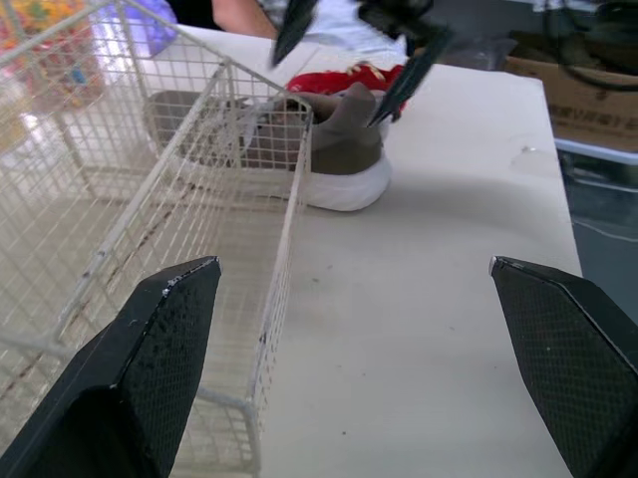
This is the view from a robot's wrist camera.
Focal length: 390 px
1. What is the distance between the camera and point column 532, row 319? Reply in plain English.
8.1 centimetres, roughly.
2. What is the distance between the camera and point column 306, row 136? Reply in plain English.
About 28.6 centimetres from the camera.
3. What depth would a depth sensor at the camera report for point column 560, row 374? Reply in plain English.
That's 7.2 centimetres.
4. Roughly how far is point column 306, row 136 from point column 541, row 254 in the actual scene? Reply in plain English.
I get 22.4 centimetres.
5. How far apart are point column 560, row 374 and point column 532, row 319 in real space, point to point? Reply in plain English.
roughly 1.3 centimetres
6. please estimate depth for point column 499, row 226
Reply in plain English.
36.0 centimetres.
